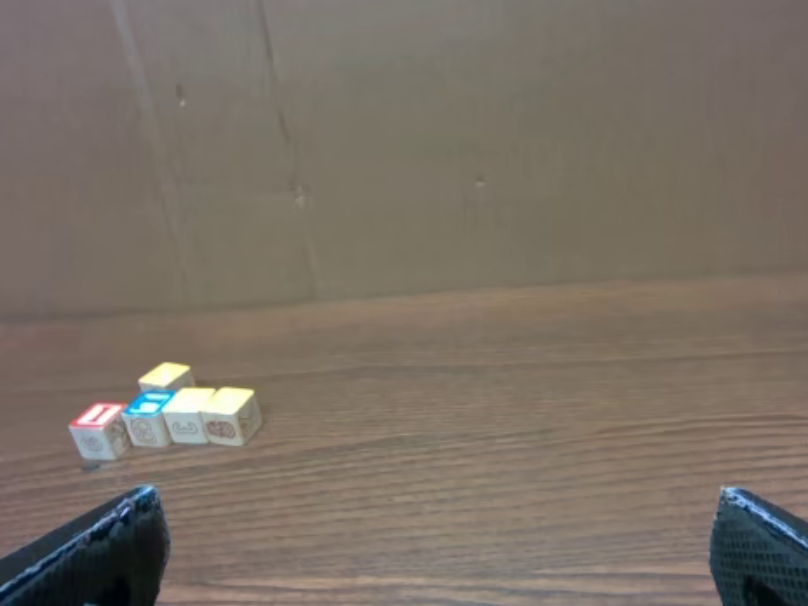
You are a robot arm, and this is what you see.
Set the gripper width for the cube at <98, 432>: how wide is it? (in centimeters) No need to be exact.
approx. 4 centimeters
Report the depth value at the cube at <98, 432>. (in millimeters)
approx. 406 millimeters
